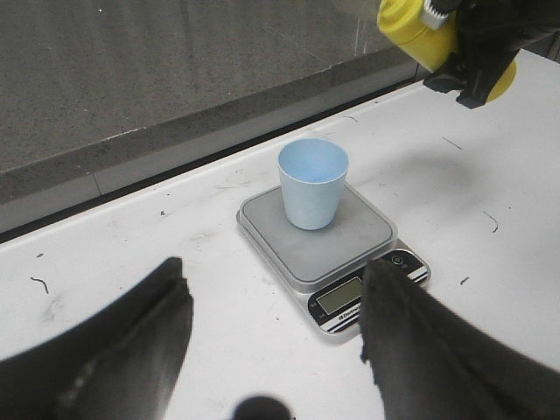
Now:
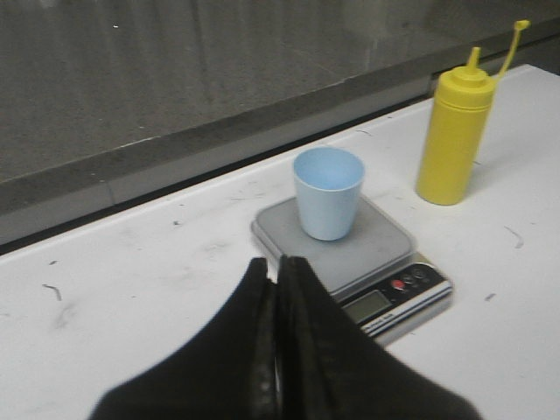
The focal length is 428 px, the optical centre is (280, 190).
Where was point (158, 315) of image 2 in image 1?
hidden
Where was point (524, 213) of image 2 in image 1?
[505, 199]
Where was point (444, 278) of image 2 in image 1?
[422, 264]
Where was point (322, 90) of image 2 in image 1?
[308, 77]
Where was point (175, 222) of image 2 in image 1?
[161, 212]
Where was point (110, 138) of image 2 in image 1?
[95, 129]
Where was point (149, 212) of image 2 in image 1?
[136, 201]
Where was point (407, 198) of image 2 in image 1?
[391, 185]
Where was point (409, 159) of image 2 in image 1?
[394, 145]
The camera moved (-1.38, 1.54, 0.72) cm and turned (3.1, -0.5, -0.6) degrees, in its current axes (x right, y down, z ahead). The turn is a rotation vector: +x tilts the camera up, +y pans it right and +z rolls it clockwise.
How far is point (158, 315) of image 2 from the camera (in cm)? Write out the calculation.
In image 1: hidden, so can't triangulate
Depth by eye ~ 44.5 cm
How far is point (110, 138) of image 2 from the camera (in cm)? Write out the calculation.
In image 1: (95, 129)
Lens distortion: small
Corrected for the turn = (95, 129) rotated by (-3.1, 0.5, 0.6) degrees = (101, 151)
Shift in y = 151 - 138 = 13 px
Pixels from centre = 151 - 190 = -39 px
Depth = (focal length * move down - pixels from centre * move ahead) / shift = (428 * 1.54 - (-39) * 0.72) / 13 = (659.12 - (-28.08)) / 13 = 687.2 / 13 = 52.9 cm
